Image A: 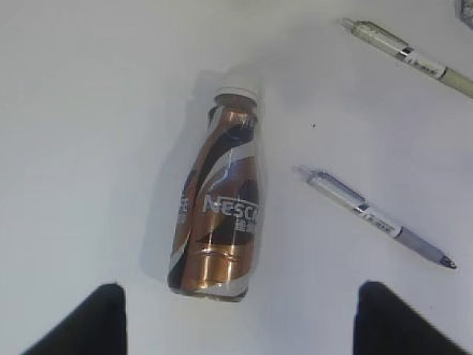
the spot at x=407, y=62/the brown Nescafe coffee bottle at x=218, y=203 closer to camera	brown Nescafe coffee bottle at x=218, y=203
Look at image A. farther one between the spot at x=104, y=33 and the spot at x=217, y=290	spot at x=104, y=33
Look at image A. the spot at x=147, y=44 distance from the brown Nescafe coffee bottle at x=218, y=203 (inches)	5.9
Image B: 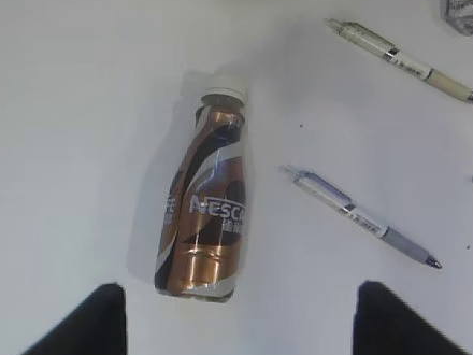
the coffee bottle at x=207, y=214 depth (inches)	14.0
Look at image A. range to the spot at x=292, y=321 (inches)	16.2
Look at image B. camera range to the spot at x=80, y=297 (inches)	15.4
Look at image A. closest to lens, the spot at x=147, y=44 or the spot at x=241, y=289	spot at x=241, y=289
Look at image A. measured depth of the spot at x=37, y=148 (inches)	15.8
